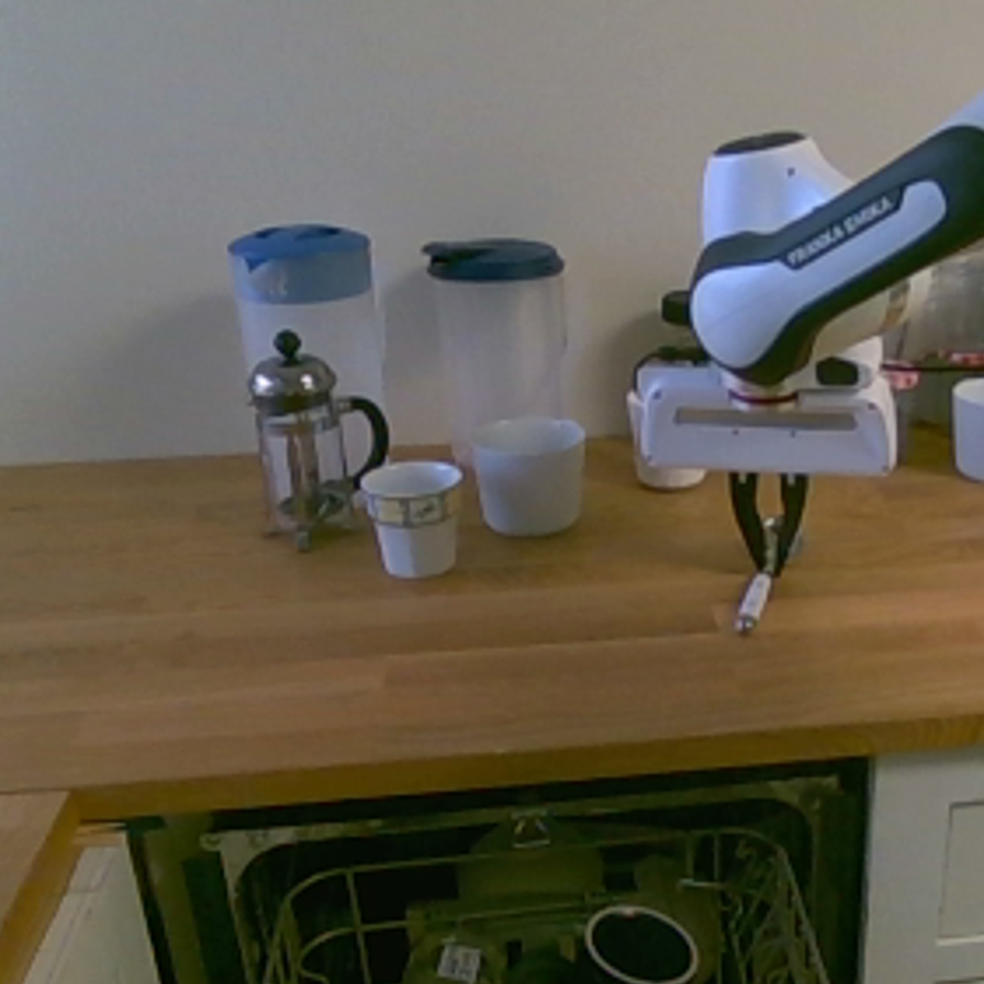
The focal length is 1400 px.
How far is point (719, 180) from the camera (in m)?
0.965
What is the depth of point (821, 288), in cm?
83.8
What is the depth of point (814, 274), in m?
0.836
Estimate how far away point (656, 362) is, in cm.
108.1
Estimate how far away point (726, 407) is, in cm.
107.7
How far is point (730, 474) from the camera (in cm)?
111.2
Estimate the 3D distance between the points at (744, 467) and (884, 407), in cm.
12.3
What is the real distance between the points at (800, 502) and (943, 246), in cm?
35.8
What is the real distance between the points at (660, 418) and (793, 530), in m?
0.140
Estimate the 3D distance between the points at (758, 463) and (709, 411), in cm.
5.6
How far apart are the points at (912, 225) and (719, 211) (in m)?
0.225
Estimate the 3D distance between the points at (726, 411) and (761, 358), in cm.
19.5
